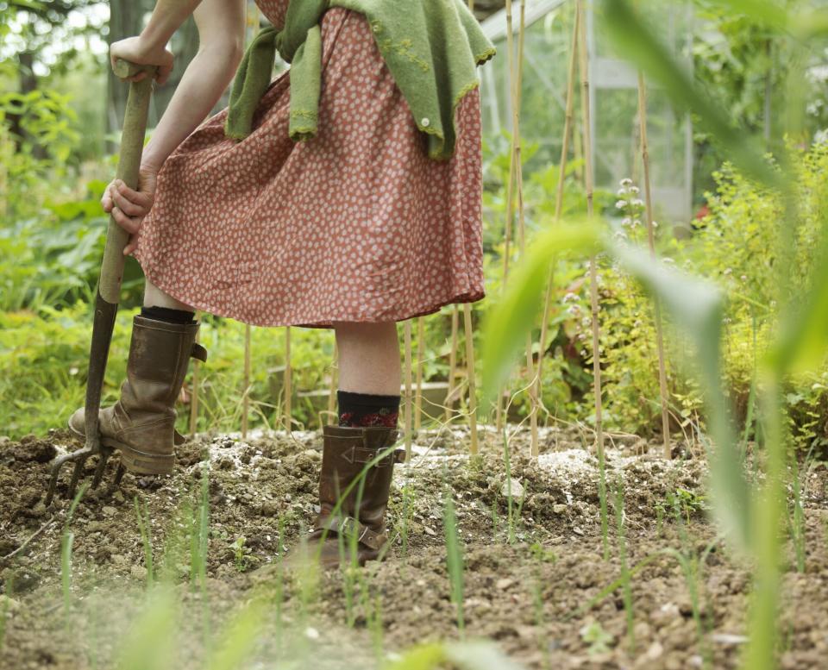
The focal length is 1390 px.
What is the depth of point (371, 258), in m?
2.574
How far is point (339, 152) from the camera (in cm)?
263.7
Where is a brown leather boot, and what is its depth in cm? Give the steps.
Pixel: (148, 397)
Opposite edges: (126, 468), (171, 323)
Size in pixels = sqrt((171 - 126)**2 + (468 - 323)**2) = 152 px
Actual size ~ 31.5 cm
Distance = focal length * actual size / size in pixels = 1390 * 31.5 / 152 = 288.1 cm
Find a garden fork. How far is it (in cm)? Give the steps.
Pixel: (108, 283)
Opposite edges: (73, 497), (142, 65)
Size in pixels = sqrt((142 - 73)**2 + (497 - 65)**2) = 437 px
Actual size ~ 91.4 cm
Distance = focal length * actual size / size in pixels = 1390 * 91.4 / 437 = 290.7 cm
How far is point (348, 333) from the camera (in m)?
2.668
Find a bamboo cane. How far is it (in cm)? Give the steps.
Pixel: (561, 192)
Opposite edges: (537, 394), (576, 11)
Size in pixels = sqrt((576 - 537)**2 + (394 - 11)**2) = 385 px
Actual size ~ 90.9 cm
Distance = focal length * actual size / size in pixels = 1390 * 90.9 / 385 = 328.2 cm
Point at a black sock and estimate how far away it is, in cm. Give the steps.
Pixel: (367, 410)
Opposite edges: (339, 407), (398, 412)
Size in pixels = sqrt((398 - 339)**2 + (412 - 407)**2) = 59 px
Actual size ~ 11.5 cm
Distance = focal length * actual size / size in pixels = 1390 * 11.5 / 59 = 270.9 cm
